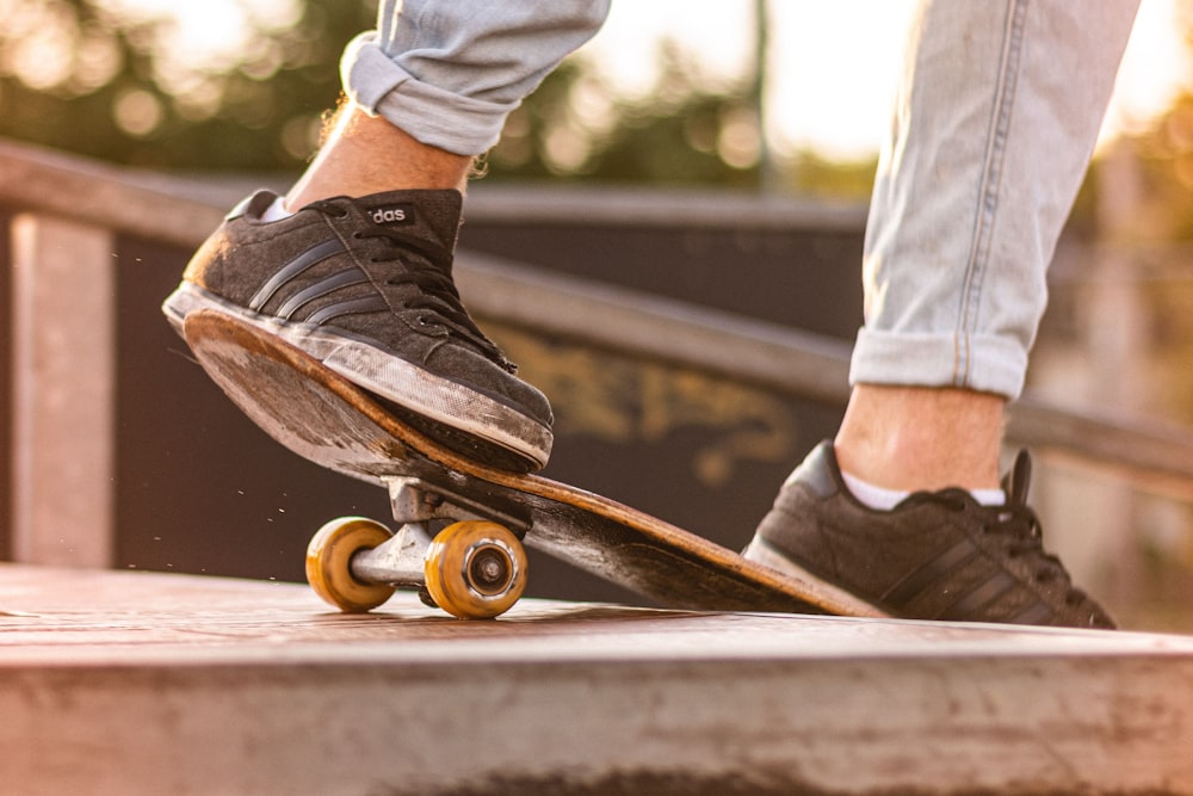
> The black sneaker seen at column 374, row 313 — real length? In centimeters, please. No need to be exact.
I'd say 27 centimeters.
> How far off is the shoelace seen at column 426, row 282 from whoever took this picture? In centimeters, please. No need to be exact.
Roughly 154 centimeters.
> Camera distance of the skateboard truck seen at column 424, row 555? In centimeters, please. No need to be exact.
The camera is 150 centimeters from the skateboard truck seen at column 424, row 555.
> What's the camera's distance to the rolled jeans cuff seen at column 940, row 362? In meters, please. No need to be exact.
Roughly 1.60 meters.
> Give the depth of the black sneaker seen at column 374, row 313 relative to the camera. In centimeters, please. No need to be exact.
Estimated at 150 centimeters.
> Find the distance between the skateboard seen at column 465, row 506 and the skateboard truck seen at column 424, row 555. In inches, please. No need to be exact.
Estimated: 2 inches.
